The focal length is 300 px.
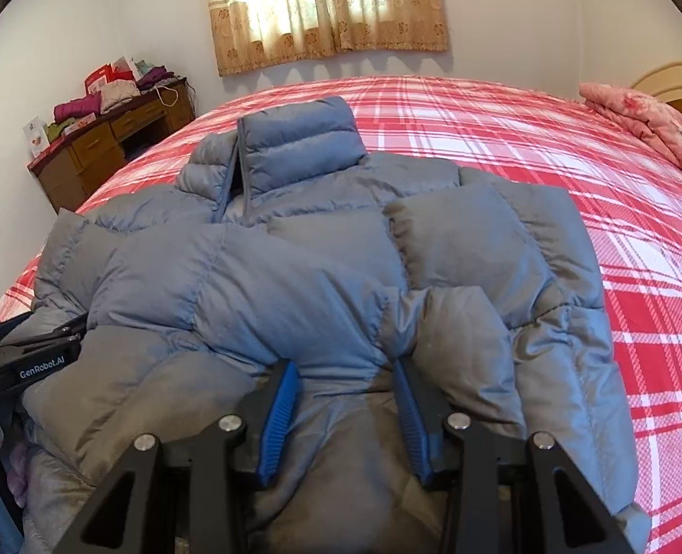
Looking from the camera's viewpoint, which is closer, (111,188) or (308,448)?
(308,448)

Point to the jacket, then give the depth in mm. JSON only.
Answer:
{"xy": [301, 264], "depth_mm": 124}

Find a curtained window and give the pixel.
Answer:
(325, 14)

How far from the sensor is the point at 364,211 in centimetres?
16.0

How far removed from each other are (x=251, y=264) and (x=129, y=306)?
0.071m

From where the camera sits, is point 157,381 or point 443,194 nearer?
point 157,381

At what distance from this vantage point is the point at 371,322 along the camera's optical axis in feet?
0.374

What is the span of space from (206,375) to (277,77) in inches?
85.14

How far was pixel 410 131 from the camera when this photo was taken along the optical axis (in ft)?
1.154

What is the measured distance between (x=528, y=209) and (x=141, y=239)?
0.234m

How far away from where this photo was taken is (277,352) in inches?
4.53

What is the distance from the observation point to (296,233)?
149 mm

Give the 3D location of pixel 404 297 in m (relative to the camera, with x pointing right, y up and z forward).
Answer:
(0.026, -0.008, 0.117)

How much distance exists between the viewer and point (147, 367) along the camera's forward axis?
104 mm

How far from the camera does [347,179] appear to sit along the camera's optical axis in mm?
217

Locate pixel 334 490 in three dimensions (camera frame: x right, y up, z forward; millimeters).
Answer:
(-2, -66, 74)

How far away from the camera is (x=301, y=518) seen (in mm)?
66

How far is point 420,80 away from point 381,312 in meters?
0.979

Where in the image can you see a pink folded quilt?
(657,129)

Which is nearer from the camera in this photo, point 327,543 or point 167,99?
point 327,543
